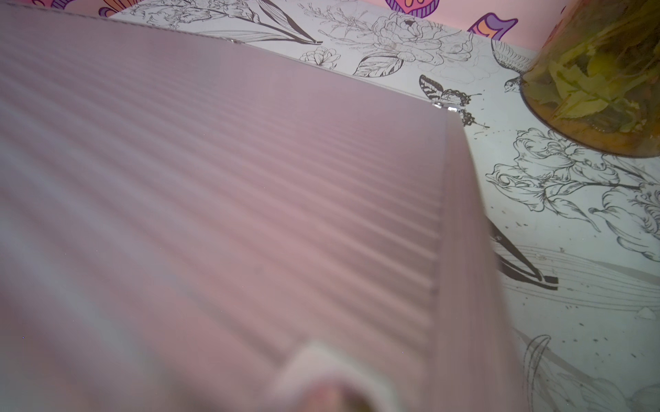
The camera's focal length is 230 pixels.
Q: Checking: how far is the spot at pixel 415,359 from my camera right now?
A: 114 millimeters.
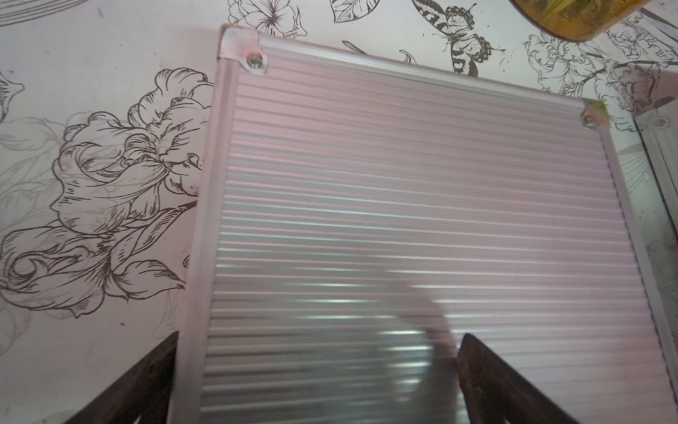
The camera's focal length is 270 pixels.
Q: Checking: how far is the spot at pixel 530,398 from my camera right now?
A: 76 millimeters.
